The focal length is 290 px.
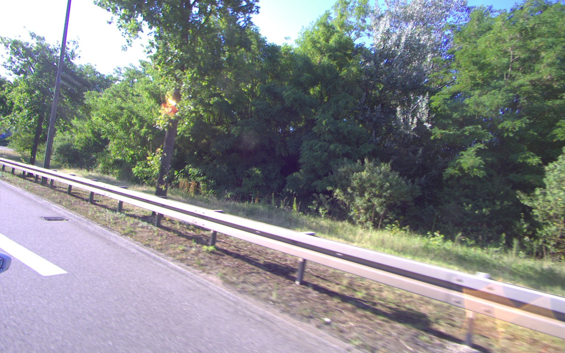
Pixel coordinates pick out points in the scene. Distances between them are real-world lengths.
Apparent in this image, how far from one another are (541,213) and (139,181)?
19692 millimetres

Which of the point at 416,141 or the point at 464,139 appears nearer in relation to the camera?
the point at 464,139

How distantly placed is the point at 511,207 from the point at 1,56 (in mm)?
23575

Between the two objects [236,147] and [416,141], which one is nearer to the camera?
[416,141]

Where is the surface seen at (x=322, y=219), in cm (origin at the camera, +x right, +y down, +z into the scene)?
(159, 135, 1176)

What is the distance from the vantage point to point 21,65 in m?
13.9

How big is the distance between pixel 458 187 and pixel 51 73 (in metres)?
18.1

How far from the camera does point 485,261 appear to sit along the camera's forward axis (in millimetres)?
6832

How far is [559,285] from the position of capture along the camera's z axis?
5907 millimetres

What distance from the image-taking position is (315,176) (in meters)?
14.4

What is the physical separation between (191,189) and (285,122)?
6.38 meters

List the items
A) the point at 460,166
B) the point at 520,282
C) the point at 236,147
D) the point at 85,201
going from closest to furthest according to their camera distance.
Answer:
the point at 520,282, the point at 85,201, the point at 460,166, the point at 236,147

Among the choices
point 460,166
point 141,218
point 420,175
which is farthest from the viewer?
point 420,175

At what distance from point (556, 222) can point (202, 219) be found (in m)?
11.1

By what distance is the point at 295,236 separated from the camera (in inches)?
304

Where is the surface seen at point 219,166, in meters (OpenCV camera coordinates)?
(-3.74, -0.98, 16.90)

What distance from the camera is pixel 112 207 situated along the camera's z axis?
878 centimetres

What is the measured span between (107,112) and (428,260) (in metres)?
22.0

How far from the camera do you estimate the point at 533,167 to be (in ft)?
35.7

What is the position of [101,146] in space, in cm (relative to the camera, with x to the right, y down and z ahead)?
(-1622, -323, 2577)

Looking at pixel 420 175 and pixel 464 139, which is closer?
pixel 464 139

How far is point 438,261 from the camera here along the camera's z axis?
6762 mm

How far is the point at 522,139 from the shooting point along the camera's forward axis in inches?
495
